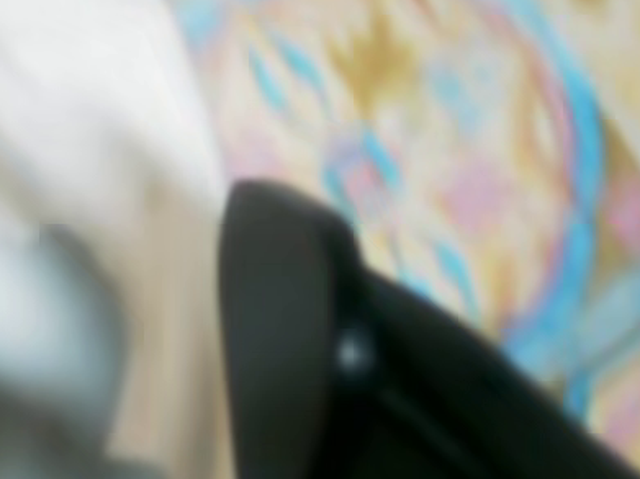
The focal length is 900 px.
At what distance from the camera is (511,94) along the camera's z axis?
0.19 meters

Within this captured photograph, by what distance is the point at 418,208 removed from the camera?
0.596 feet

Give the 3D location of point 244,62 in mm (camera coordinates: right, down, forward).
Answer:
(-15, -33, 175)

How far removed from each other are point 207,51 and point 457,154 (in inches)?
1.98

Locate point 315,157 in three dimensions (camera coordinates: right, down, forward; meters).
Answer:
(-0.002, -0.015, 0.178)

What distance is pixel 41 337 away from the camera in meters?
0.16

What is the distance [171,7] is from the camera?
172mm

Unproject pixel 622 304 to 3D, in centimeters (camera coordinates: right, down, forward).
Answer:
(5.3, 1.3, 19.0)

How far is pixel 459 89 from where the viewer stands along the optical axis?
7.26 inches

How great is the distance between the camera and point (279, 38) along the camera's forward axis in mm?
177

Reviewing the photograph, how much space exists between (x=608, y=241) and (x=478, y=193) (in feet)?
0.08

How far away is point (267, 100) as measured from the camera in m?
0.18

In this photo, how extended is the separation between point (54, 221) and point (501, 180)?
0.274 ft

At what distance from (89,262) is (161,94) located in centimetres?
3.5

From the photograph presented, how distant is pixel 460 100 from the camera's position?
0.605ft

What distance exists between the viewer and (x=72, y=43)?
0.17m
